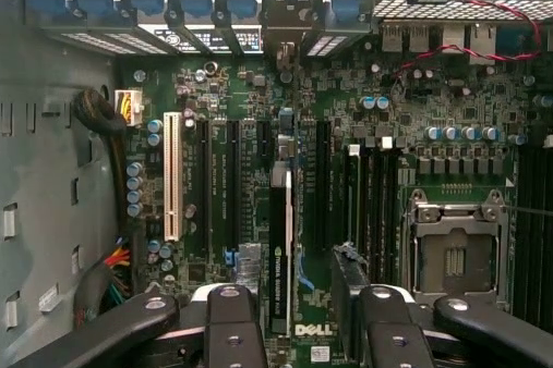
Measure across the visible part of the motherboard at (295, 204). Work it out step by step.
Actual size ≈ 27.4 cm
Opposite edges: (129, 219), (518, 185)
Size in the image = √((518 − 129)² + (219 − 185)²) = 390 px
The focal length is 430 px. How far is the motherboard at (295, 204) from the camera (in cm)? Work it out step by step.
Depth = focal length × actual size / size in the image = 430 × 27.4 / 390 = 30.2 cm
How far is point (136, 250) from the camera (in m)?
0.279
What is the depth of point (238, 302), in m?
0.100
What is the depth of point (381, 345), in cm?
8.2
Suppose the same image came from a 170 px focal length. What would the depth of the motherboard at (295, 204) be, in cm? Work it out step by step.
Depth = focal length × actual size / size in the image = 170 × 27.4 / 390 = 11.9 cm
